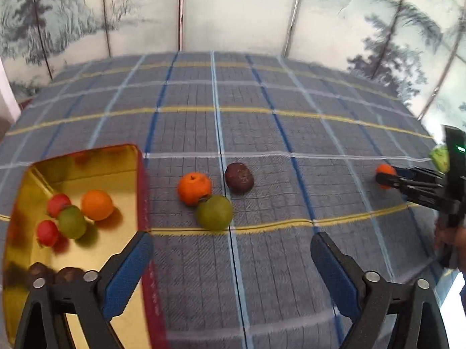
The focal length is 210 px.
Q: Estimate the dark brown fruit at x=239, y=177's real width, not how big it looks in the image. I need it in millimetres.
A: ~34 mm
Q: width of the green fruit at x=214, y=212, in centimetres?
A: ~3.8 cm
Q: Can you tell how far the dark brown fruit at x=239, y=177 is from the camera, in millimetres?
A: ~232 mm
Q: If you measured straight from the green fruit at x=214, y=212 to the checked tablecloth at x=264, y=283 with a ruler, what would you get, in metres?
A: ~0.087 m
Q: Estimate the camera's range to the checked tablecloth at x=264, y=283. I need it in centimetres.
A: ~18.2 cm
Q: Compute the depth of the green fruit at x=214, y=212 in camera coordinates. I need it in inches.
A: ~7.7 in
